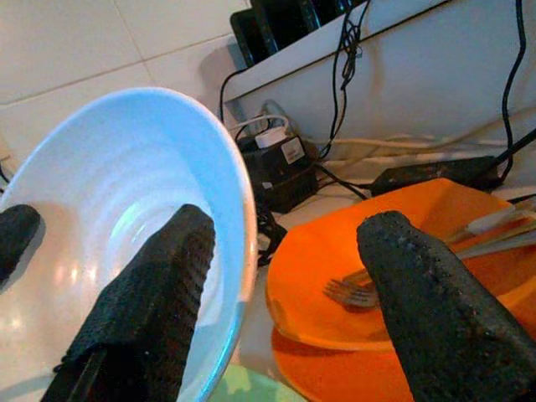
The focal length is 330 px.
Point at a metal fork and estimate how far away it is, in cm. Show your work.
Location: (345, 292)
Edges: (348, 305), (354, 283)
Apparent size = sqrt((354 - 348)**2 + (305 - 283)**2) = 23 px
Actual size ~ 1.9 cm
Distance = focal length * actual size / apparent size = 330 * 1.9 / 23 = 27.3 cm
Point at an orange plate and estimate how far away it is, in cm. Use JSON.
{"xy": [316, 251], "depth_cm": 31.2}
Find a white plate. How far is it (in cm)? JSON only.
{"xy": [142, 152], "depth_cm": 17.8}
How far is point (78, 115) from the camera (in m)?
0.171
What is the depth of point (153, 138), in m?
0.172
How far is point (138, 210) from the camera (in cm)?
18.8
